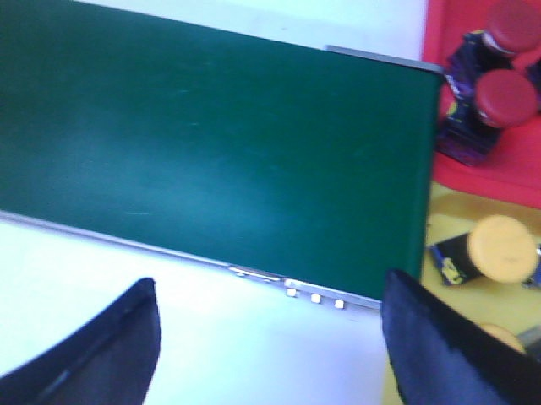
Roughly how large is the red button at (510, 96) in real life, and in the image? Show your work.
Physical span ≈ 3.5 cm
Opposite edges: (476, 102), (535, 93)
Span in the image = √((535 − 476)² + (102 − 93)²) = 60 px
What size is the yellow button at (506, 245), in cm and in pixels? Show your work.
Physical span ≈ 3.6 cm
Opposite edges: (480, 271), (525, 227)
Span in the image = √((525 − 480)² + (271 − 227)²) = 63 px
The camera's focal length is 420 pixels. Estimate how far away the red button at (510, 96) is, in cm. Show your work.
Distance from the camera = focal length × physical span ÷ span in the image = 420 × 3.5 ÷ 60 = 24.5 cm
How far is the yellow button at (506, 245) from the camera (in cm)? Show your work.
Distance from the camera = focal length × physical span ÷ span in the image = 420 × 3.6 ÷ 63 = 24.0 cm
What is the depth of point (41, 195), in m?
0.247
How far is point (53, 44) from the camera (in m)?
0.269
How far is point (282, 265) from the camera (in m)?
0.239
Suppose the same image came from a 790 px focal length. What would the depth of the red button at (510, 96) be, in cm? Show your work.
Distance from the camera = focal length × physical span ÷ span in the image = 790 × 3.5 ÷ 60 = 46.1 cm
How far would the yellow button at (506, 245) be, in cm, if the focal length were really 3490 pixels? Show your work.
Distance from the camera = focal length × physical span ÷ span in the image = 3490 × 3.6 ÷ 63 = 199.4 cm
